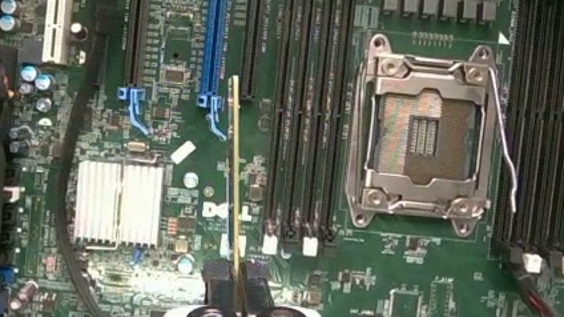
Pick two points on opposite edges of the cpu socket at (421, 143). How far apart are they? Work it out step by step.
Actual size: about 8.3 cm
Edge pixels: (416, 214), (429, 59)
Size in the image = sqrt((429 - 416)^2 + (214 - 59)^2) = 156 px
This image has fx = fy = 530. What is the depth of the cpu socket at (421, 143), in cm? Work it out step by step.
Distance = focal length * actual size / size in the image = 530 * 8.3 / 156 = 28.2 cm
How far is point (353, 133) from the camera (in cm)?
27.9
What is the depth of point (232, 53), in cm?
28.0
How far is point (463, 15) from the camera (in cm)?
27.4
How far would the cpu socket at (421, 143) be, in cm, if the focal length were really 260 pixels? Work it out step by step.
Distance = focal length * actual size / size in the image = 260 * 8.3 / 156 = 13.8 cm
